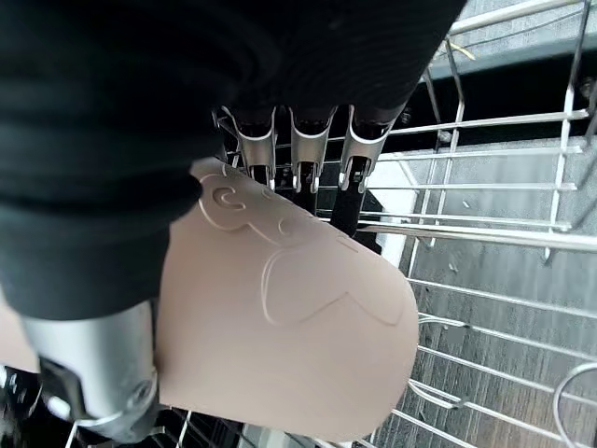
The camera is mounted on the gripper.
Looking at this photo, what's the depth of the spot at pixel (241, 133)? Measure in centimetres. ~11.8cm
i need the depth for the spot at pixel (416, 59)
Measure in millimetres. ~67mm
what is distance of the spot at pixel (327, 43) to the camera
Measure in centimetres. ~6.1cm
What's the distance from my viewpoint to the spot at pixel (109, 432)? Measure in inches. ~2.9in
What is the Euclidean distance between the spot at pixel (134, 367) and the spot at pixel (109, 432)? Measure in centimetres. ~1.9cm
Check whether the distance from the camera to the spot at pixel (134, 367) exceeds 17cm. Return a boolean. false
